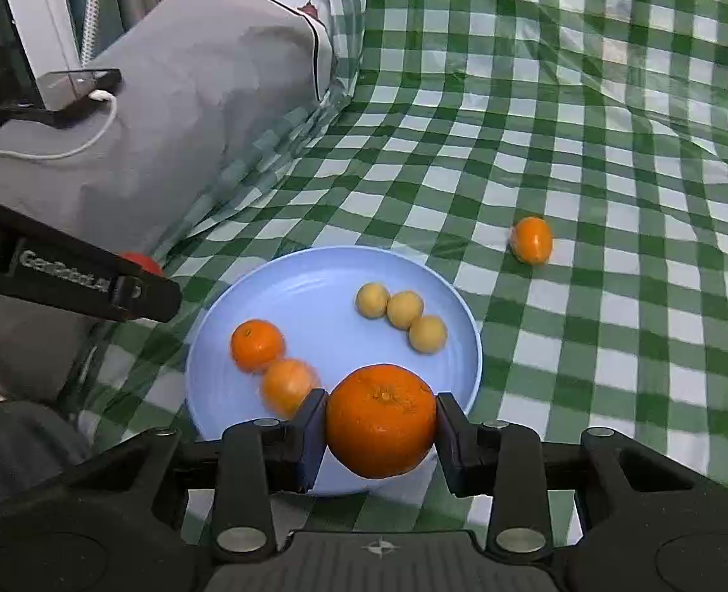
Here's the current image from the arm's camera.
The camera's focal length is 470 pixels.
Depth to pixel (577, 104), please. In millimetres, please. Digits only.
505
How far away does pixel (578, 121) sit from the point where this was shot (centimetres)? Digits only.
50.2
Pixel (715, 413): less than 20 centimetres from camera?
no
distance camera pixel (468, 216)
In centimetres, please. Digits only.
42.6
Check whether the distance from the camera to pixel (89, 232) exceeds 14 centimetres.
yes
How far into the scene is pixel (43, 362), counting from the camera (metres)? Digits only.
0.303
